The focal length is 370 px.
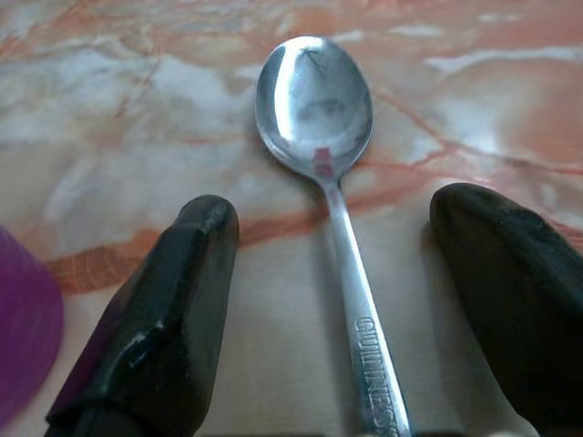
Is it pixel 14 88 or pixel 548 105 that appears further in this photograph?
pixel 14 88

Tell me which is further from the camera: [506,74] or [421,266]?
[506,74]

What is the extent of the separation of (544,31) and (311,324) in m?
0.16

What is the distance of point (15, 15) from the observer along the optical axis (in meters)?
0.24

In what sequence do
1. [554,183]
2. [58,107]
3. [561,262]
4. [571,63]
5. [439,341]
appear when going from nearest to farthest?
[561,262], [439,341], [554,183], [571,63], [58,107]

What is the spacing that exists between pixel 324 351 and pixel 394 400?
0.062ft

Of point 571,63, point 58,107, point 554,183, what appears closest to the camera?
point 554,183

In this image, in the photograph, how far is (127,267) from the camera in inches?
4.46

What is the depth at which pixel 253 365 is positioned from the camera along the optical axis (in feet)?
0.29

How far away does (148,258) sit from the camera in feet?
0.23

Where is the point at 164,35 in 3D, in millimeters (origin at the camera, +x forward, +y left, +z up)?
(200, 68, 98)

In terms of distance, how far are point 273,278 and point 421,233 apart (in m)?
0.04

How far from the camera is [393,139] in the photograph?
0.13 meters

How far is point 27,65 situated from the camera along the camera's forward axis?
20.3 centimetres

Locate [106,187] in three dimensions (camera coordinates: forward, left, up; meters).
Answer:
(0.136, 0.067, 0.010)

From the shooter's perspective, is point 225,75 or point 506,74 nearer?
point 506,74

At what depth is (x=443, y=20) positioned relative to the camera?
16.8 centimetres

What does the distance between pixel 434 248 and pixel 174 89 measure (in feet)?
0.43

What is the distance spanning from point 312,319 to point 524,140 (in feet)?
0.30

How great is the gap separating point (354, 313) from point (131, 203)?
86mm

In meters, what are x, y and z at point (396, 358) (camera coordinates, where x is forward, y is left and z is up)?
(0.085, -0.026, -0.034)

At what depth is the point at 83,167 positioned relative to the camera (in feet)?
0.47

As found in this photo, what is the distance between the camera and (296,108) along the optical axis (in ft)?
0.41
